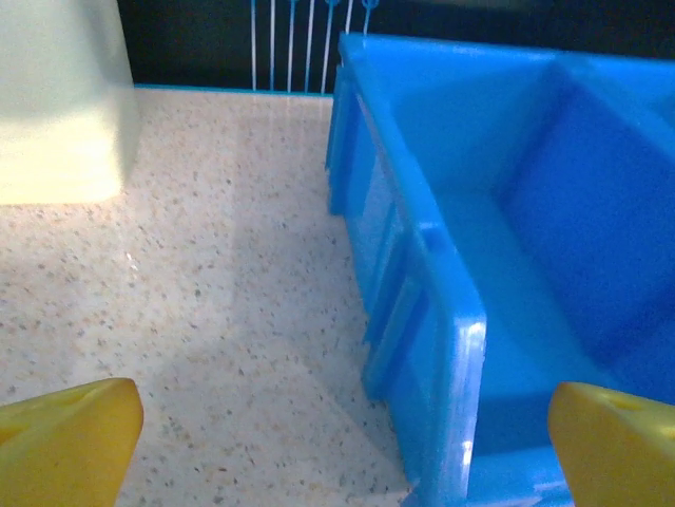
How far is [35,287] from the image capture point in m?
0.229

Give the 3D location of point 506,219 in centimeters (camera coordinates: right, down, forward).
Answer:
(13.0, -2.6, 31.4)

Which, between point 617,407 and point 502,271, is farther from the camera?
point 502,271

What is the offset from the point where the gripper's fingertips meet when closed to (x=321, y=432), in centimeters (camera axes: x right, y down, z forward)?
(-0.9, 5.1, 10.3)

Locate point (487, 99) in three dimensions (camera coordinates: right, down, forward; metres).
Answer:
(0.103, -0.105, 0.280)

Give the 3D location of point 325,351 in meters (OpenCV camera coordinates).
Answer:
(-0.007, 0.054, 0.225)

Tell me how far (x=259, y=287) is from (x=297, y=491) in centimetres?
11.3

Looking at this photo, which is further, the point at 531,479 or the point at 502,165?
the point at 502,165

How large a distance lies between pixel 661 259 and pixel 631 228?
2.3 centimetres

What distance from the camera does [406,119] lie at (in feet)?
0.920

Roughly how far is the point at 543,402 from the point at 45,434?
0.223 meters

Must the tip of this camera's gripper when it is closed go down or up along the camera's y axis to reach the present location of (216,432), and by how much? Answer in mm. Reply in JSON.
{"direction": "down", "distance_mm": 49}

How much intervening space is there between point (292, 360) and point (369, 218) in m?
0.087

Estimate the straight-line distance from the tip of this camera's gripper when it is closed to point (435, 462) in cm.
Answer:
5.2

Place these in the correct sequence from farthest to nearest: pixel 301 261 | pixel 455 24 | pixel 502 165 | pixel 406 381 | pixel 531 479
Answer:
pixel 455 24 → pixel 502 165 → pixel 301 261 → pixel 406 381 → pixel 531 479

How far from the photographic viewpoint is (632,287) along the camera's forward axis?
211 millimetres

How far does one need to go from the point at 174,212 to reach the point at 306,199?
9.4 cm

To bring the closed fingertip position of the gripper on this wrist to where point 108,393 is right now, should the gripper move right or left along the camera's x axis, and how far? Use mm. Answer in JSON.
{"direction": "left", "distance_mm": 47}

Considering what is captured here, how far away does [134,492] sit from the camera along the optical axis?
0.555ft

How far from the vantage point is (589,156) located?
9.34 inches

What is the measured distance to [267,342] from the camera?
0.736 feet

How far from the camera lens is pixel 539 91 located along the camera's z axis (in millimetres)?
272

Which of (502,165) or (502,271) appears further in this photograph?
(502,165)

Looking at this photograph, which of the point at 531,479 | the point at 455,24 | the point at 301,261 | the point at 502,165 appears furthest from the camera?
the point at 455,24

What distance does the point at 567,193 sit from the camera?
253mm

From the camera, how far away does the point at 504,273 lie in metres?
0.278

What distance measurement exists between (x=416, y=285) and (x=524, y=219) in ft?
0.645
